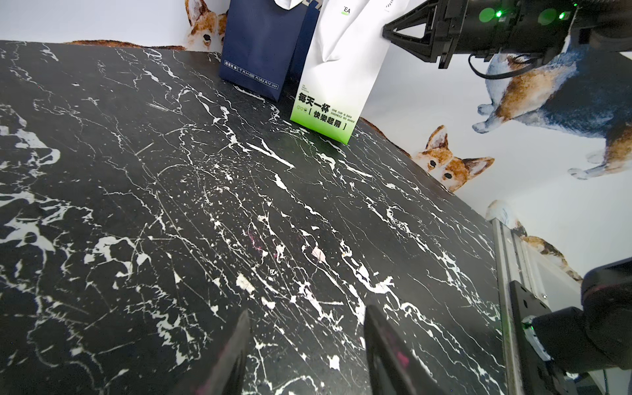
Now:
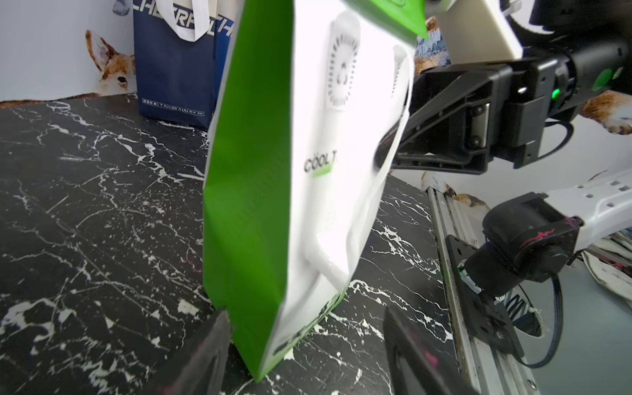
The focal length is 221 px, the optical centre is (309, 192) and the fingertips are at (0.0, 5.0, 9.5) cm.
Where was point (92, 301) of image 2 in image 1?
[164, 252]
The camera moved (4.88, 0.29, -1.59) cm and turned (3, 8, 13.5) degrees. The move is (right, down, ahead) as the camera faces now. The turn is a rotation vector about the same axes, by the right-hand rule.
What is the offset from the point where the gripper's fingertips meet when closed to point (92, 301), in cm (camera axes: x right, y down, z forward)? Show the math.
In image 1: (164, 252)
Lens distortion: small
With the camera's turn undone = (164, 252) rotated by (-3, -8, -13.5) degrees = (134, 312)
Disparity in x = 134 − 92 = 42 px
Pixels from centre = 134 − 309 = -175 px
Depth = (focal length × move right − pixels from centre × move ahead) / disparity = (221 × 4.88 − (-175) × (-1.59)) / 42 = (1078.48 − 278.25) / 42 = 800.23 / 42 = 19.1 cm
Right of the camera ≈ -18.8 cm
Down from the camera ≈ 8.9 cm
Offset = (right, down, depth) − fingertips = (-18.8, 8.9, 19.1) − (0.0, 5.0, 9.5) = (-18.8, 3.9, 9.6) cm
Is that point where the fingertips would close? no
